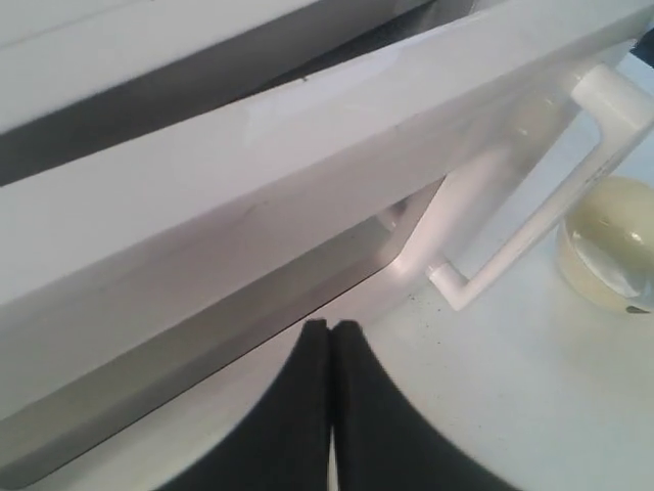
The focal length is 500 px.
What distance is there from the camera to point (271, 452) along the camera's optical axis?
67 millimetres

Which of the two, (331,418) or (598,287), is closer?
(331,418)

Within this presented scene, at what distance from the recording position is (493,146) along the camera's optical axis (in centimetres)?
21.2

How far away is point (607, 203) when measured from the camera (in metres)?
0.433

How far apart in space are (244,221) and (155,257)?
2.4cm

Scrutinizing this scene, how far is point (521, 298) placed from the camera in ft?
1.370

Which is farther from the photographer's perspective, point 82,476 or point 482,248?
point 482,248

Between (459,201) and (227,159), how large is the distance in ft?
0.545

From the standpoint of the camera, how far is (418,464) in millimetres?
64

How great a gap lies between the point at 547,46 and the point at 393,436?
154 millimetres

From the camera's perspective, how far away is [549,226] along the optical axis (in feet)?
0.847

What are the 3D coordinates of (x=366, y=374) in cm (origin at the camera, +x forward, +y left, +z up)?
(9.0, -0.7, -2.7)

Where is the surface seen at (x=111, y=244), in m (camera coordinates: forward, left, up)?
(0.110, 0.046, -0.005)

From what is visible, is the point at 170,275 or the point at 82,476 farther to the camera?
the point at 82,476

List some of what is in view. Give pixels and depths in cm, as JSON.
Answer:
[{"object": "bowl", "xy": [611, 239], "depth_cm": 44.2}]

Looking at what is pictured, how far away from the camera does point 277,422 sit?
75 millimetres

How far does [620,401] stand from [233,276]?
35.5 centimetres

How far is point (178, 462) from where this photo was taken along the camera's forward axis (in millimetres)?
311
